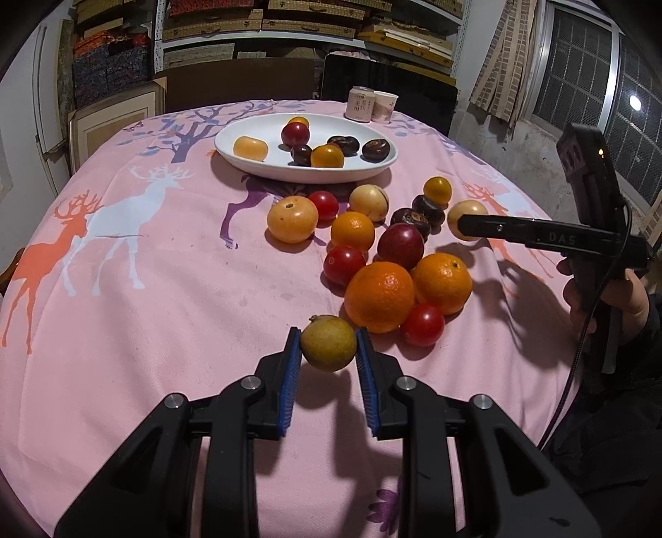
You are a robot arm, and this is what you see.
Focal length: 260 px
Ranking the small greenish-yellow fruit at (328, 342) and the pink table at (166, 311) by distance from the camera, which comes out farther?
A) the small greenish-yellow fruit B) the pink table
B

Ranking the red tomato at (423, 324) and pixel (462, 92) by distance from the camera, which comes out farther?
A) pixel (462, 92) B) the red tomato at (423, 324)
A

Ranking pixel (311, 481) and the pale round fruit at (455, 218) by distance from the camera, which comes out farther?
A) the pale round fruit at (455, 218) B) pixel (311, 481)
A

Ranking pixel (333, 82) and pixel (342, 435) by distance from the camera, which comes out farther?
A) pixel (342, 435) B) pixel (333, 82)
B

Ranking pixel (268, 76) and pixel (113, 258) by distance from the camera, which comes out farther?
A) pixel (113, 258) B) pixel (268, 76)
B

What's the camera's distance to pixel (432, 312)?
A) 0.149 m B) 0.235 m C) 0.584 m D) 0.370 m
A

